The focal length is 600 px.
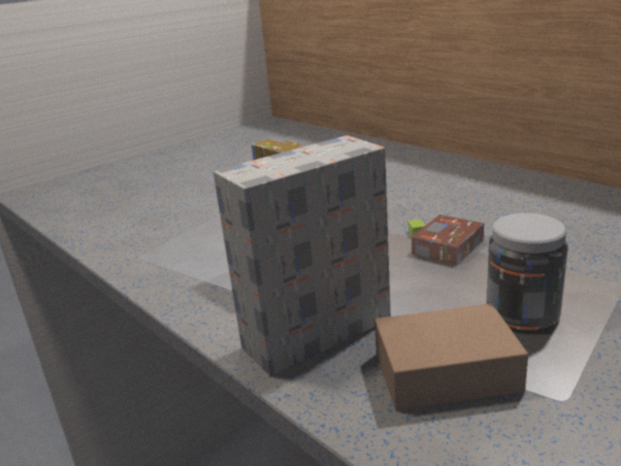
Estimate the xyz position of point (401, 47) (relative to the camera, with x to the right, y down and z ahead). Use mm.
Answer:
(188, -386, 1241)

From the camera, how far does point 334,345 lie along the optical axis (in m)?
0.662

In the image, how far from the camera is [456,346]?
57.0 centimetres

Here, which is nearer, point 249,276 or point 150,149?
point 249,276

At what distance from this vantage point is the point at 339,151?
0.611 metres

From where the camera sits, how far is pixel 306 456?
176.9 centimetres

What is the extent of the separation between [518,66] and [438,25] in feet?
0.619

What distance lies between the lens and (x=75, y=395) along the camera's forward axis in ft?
4.861

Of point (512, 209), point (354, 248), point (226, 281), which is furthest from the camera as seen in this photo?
point (512, 209)

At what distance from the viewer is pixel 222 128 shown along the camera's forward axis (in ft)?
5.122

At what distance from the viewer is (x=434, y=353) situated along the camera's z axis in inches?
22.14

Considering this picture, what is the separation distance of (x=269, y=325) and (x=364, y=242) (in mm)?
134

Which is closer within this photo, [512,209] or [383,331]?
[383,331]

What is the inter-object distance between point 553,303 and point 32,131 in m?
1.078

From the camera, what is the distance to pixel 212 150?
139.7cm

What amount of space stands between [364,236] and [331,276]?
0.055 meters

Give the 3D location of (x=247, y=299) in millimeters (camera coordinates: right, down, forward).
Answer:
(-64, 68, 613)
